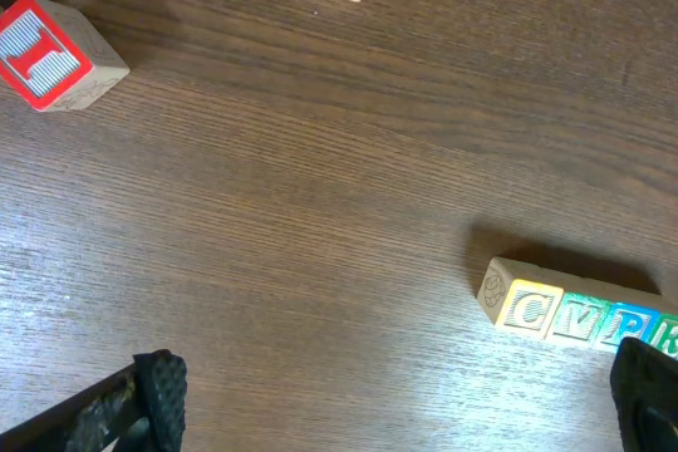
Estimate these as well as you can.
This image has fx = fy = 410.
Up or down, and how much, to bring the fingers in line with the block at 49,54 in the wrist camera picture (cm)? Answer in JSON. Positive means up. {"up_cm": 6.4}
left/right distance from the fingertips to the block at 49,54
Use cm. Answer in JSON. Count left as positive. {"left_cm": 12.5}
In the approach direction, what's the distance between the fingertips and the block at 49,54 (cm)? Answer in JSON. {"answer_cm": 9.2}
